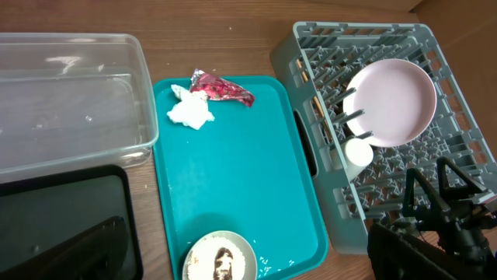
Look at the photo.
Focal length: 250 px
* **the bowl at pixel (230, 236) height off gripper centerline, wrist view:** down: 26.8 centimetres
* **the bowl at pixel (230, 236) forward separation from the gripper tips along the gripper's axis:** 24.8 centimetres
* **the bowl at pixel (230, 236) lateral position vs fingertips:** left: 3.3 centimetres
